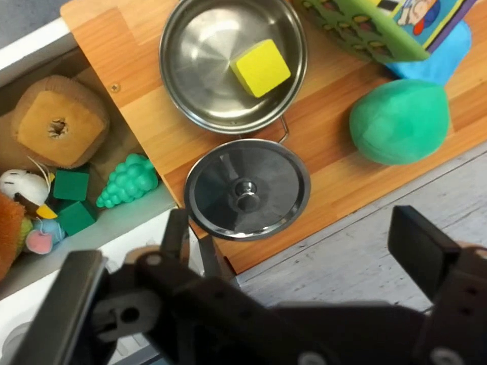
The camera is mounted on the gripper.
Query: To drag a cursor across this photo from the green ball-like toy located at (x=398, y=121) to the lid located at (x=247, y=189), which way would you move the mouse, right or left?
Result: left
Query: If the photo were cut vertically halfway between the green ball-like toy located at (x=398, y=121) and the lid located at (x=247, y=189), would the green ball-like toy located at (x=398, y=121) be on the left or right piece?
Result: right
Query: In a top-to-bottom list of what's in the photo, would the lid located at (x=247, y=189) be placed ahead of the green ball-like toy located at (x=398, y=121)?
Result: no
